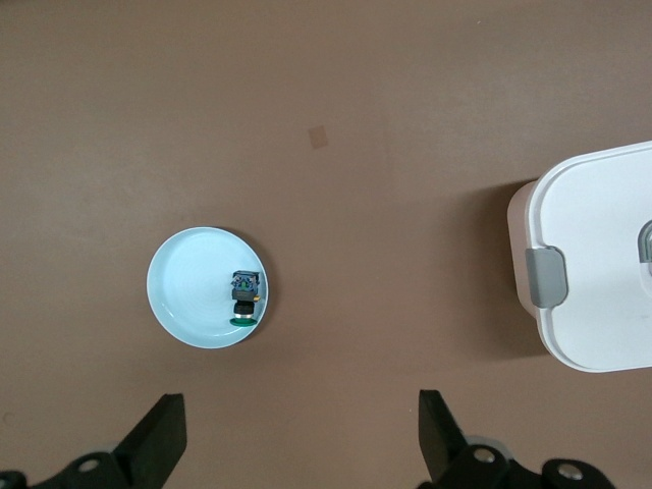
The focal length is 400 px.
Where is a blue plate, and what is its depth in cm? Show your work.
Position in the image: (194, 265)
Opposite edges: (207, 227), (207, 347)
Apparent size = 347 - 227 = 120 px
Actual size ≈ 18.4 cm
Distance from the camera = focal length * actual size / apparent size = 400 * 18.4 / 120 = 61.3 cm
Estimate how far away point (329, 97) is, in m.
0.557
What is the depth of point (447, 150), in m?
0.555
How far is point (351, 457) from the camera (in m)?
0.627
